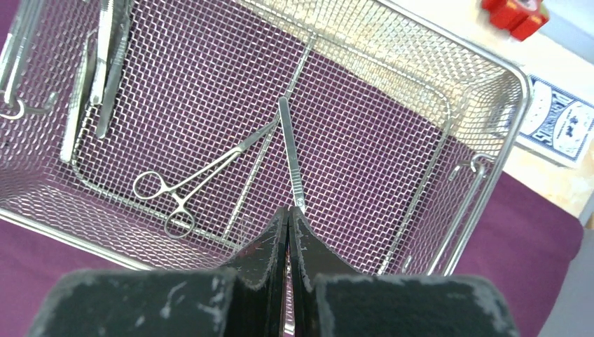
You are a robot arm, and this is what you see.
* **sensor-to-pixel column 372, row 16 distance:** 234 millimeters.
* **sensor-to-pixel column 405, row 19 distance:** 226 millimeters.
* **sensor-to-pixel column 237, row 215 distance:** 286 millimeters.
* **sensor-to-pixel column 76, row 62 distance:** 244 millimeters.
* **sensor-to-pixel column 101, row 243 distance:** 219 millimeters.
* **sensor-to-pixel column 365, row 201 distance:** 290 millimeters.
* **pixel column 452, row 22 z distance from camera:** 282 millimeters.
